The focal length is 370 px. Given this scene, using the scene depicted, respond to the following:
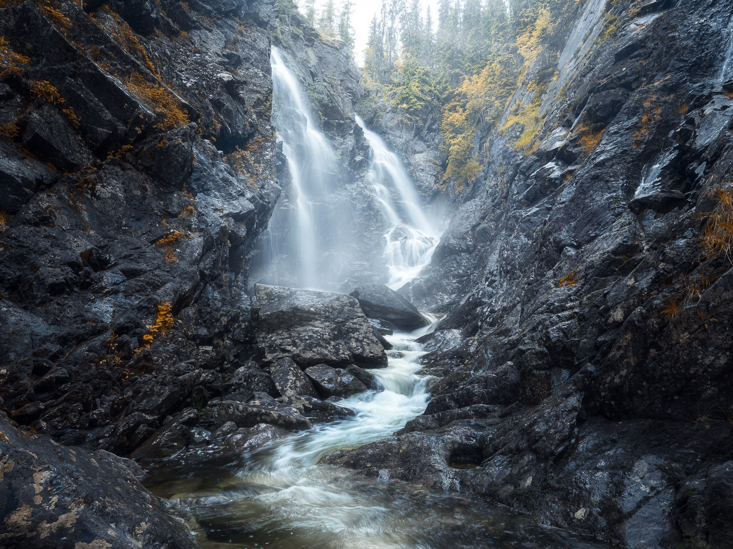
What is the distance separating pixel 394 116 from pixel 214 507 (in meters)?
36.4

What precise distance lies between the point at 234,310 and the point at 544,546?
10566mm

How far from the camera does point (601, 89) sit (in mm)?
13032

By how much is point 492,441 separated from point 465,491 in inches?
38.2

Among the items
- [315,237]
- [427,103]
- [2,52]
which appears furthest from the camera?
[427,103]

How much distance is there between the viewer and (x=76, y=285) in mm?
8348

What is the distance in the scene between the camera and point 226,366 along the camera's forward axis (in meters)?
11.0

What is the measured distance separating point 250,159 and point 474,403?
13.1 meters

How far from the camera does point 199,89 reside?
13709mm

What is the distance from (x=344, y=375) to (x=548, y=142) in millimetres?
12782

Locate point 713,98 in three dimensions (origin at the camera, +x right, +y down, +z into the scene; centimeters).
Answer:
(848, -430, 905)

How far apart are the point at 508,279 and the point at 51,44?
573 inches

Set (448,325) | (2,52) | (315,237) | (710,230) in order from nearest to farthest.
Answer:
(710,230), (2,52), (448,325), (315,237)

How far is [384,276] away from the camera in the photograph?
88.0ft

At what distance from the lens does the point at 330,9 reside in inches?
2205

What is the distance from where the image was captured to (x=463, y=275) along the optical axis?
20893 millimetres

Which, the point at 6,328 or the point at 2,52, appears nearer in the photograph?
the point at 6,328

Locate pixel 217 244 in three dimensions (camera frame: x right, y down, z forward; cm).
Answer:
(-479, -95, 1225)

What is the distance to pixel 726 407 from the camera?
3.75 meters

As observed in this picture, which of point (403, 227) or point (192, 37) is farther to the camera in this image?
point (403, 227)

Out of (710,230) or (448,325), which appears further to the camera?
(448,325)

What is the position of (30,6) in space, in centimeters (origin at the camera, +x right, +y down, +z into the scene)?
(-813, -651, 946)

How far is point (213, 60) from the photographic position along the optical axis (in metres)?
15.1
